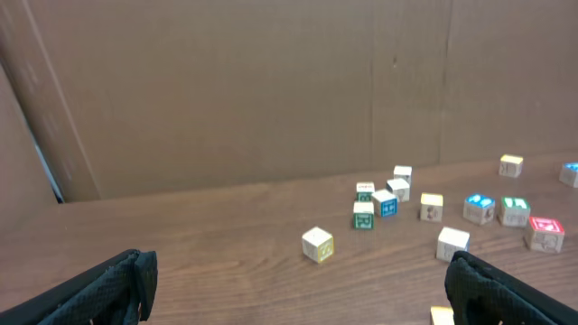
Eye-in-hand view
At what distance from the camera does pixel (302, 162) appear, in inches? about 25.5 in
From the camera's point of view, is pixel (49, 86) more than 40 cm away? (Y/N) Y
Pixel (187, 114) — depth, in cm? about 62.4 cm
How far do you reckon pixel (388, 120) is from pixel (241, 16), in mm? about 354 mm
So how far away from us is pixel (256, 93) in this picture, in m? about 0.598 m
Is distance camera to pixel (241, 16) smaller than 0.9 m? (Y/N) Y
